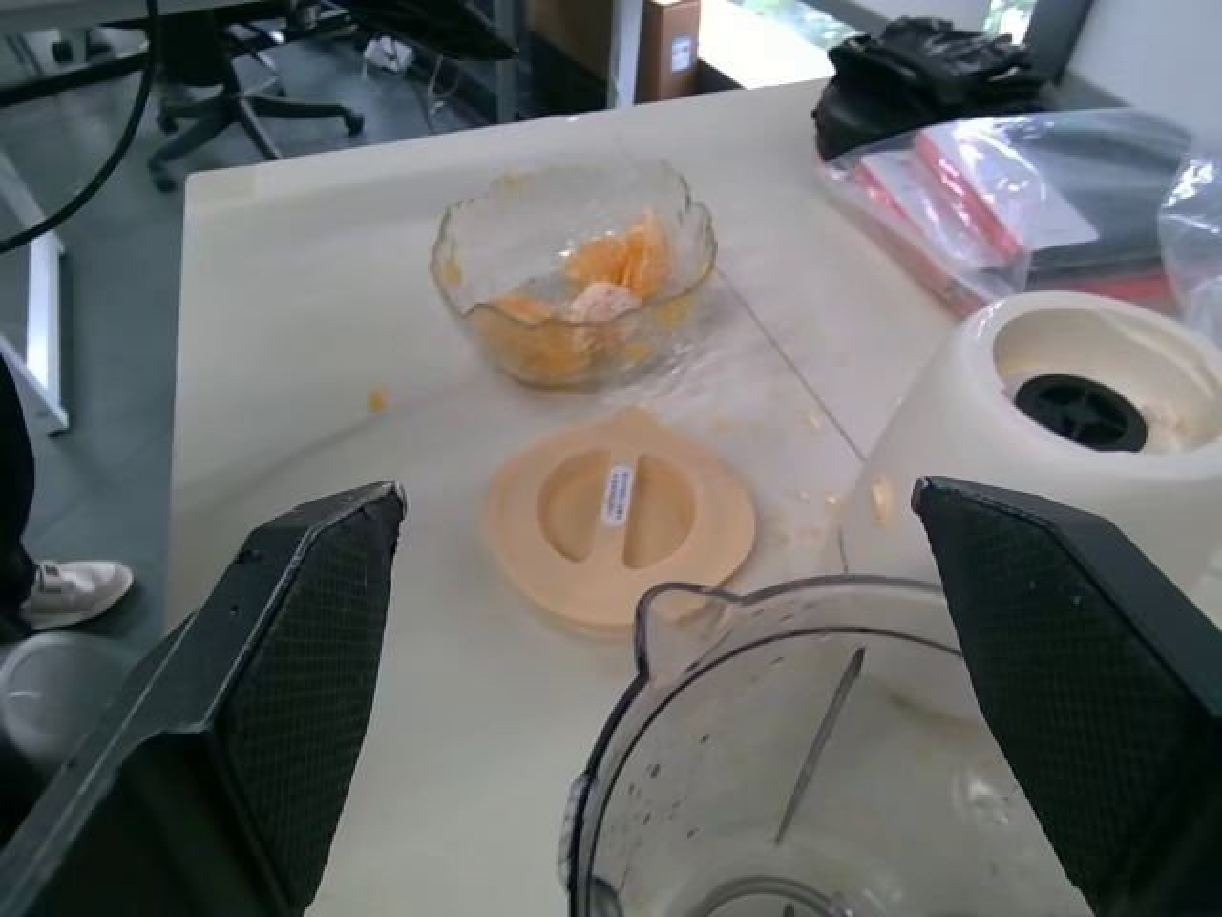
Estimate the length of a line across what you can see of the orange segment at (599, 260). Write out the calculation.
Physical size ≈ 4.2 cm
Opposite edges: (566, 260), (625, 260)
Size in pixels = 625 − 566 = 59 px
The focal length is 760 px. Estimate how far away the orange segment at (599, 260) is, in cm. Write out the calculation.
Distance from the camera = focal length × physical size ÷ size in pixels = 760 × 4.2 ÷ 59 = 54.1 cm
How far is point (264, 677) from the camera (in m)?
0.06
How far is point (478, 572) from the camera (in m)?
0.38
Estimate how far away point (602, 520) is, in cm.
36.2
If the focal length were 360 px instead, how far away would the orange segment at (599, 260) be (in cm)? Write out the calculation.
Distance from the camera = focal length × physical size ÷ size in pixels = 360 × 4.2 ÷ 59 = 25.6 cm
